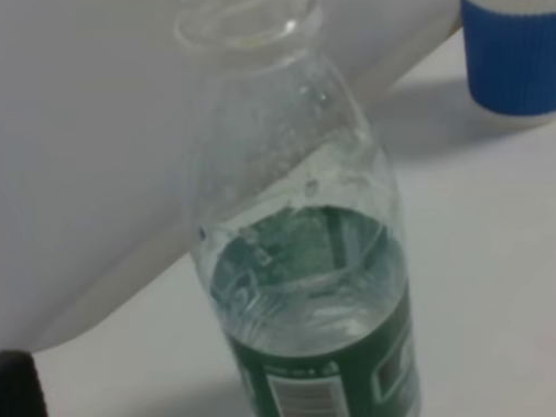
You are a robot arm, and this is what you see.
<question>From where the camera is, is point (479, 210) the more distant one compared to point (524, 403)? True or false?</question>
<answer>true</answer>
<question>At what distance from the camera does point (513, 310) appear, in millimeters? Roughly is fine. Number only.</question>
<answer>290</answer>
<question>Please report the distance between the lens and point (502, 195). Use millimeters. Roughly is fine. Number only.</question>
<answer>345</answer>
